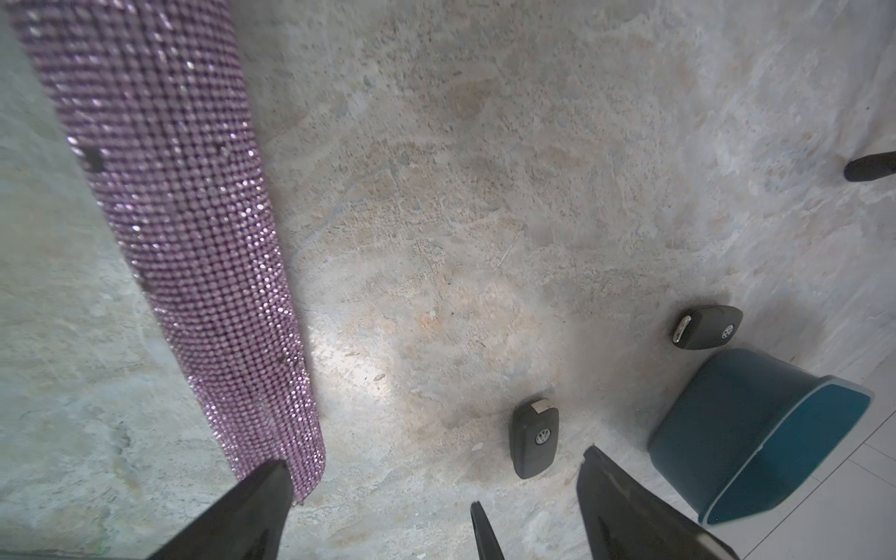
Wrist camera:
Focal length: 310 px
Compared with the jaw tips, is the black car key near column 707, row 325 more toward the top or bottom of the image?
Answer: Top.
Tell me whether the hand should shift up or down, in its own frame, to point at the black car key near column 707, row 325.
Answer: Down.
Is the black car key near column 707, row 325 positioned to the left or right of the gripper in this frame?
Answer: Right.
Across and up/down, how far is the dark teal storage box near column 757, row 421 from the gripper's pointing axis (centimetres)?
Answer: Right by 25.5 centimetres and down by 10.7 centimetres.
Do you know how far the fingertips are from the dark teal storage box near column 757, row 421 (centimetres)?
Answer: Roughly 30.0 centimetres.
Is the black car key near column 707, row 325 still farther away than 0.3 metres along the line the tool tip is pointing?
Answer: No.
